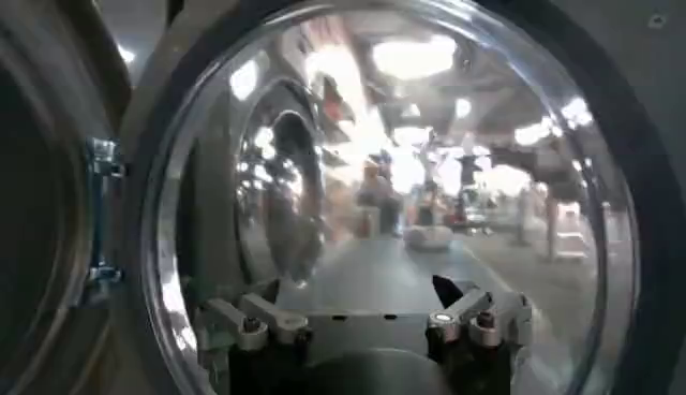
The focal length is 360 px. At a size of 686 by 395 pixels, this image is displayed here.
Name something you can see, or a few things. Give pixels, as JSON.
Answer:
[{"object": "door glass", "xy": [407, 161]}]

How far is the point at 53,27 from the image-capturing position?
12.41 inches
